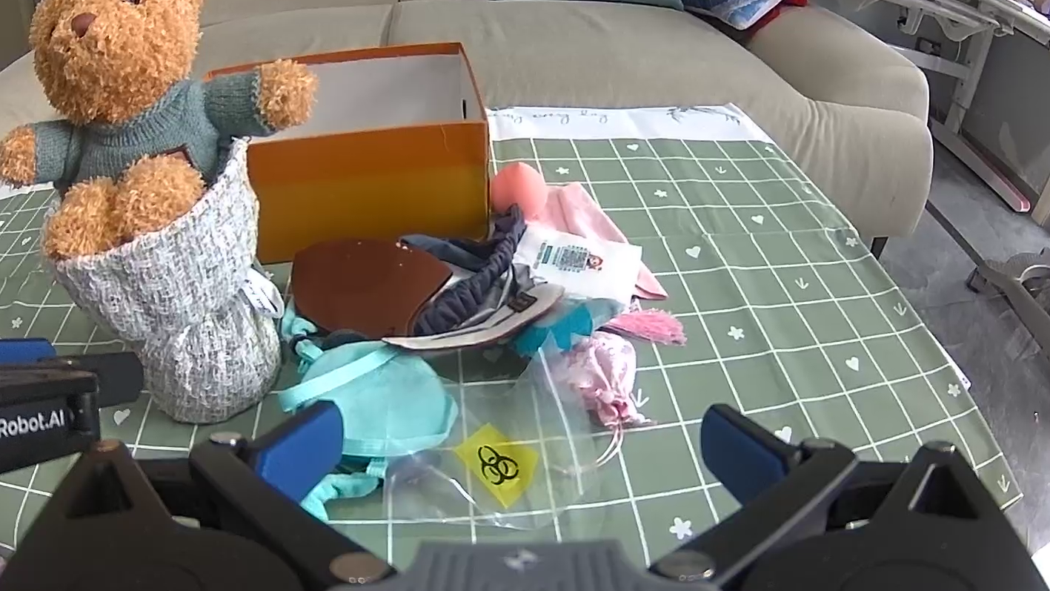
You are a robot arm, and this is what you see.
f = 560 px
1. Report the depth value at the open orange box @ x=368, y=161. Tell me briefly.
From where the picture was taken, the open orange box @ x=368, y=161 is about 0.399 meters away.
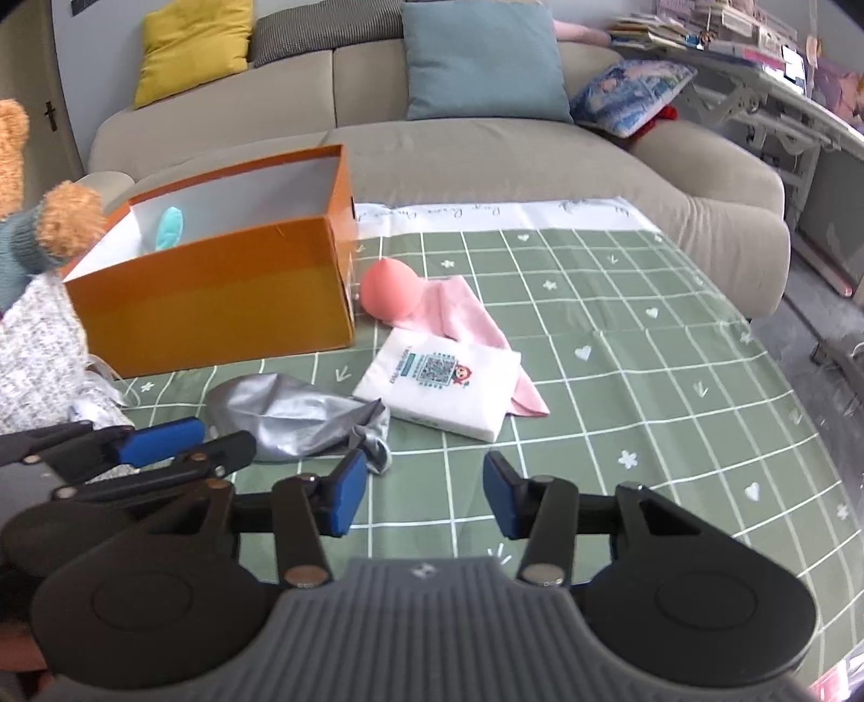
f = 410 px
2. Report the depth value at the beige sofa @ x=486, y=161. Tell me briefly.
From where the picture was taken, the beige sofa @ x=486, y=161 is about 0.622 meters away.
